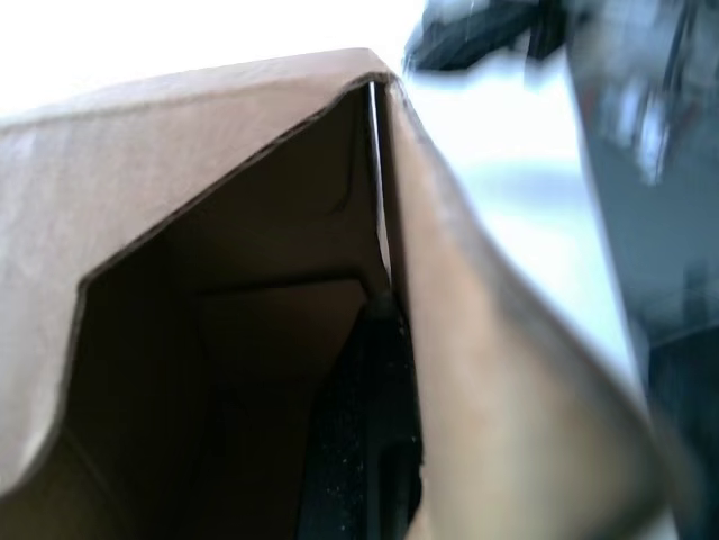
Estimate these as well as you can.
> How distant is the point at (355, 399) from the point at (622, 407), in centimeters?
3.4 centimeters
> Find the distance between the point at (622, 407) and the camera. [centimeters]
5.3 centimeters
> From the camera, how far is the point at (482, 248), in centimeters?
6.0 centimeters
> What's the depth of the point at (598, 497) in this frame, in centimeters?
4.6 centimeters
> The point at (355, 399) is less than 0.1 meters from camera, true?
Yep
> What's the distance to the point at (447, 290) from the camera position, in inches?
2.3 inches
